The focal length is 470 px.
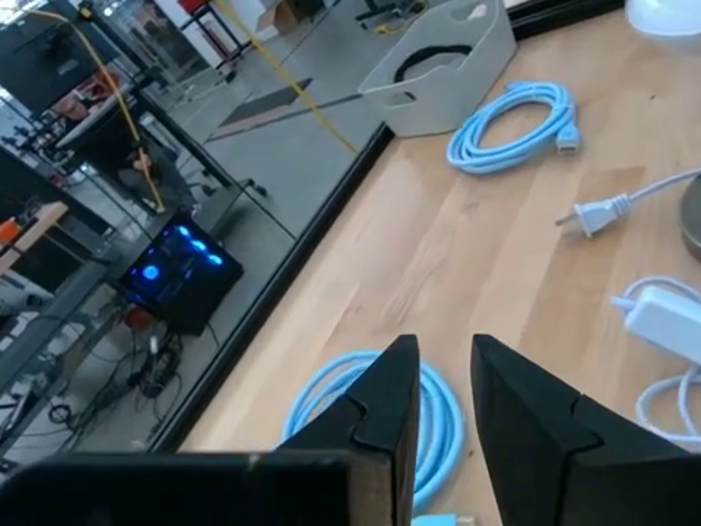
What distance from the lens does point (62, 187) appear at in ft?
9.070

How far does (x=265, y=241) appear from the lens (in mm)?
2719

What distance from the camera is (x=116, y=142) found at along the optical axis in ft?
9.165

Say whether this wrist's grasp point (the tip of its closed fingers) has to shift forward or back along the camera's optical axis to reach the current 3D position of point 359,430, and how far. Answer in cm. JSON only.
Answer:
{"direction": "back", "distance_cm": 4.4}

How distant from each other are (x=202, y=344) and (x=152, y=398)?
330 mm

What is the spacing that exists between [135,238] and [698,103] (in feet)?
8.432

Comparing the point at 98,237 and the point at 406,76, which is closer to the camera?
the point at 406,76

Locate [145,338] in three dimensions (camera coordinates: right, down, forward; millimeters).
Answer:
(-1131, 419, 2738)

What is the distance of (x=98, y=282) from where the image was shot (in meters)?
2.441

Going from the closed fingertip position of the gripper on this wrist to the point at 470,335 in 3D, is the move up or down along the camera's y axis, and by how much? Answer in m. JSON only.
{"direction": "down", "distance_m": 0.035}

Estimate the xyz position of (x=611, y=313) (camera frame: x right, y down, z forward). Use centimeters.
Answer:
(17.0, 3.3, 29.2)

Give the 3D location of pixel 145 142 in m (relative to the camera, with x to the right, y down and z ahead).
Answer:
(-1.184, -0.700, 2.874)

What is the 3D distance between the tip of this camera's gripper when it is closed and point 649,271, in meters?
0.257

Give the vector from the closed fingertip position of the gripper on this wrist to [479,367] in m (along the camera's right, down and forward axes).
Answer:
(0.005, 0.000, -0.017)

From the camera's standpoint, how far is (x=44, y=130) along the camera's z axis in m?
2.631

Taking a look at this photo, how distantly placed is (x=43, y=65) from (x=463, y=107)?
104.57 inches

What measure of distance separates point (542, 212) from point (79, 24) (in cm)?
279.8

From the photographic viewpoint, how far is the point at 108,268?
2435mm

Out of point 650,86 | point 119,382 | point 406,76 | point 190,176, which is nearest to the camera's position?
point 650,86

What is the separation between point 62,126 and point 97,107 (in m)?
0.201

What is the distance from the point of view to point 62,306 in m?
2.403

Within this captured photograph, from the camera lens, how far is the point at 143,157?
2853 millimetres

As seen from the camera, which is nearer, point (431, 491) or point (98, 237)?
point (431, 491)

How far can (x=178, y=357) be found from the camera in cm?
246.1

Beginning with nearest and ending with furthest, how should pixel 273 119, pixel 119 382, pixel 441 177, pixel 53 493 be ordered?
1. pixel 53 493
2. pixel 441 177
3. pixel 119 382
4. pixel 273 119

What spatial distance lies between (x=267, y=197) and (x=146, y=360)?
3.930 ft
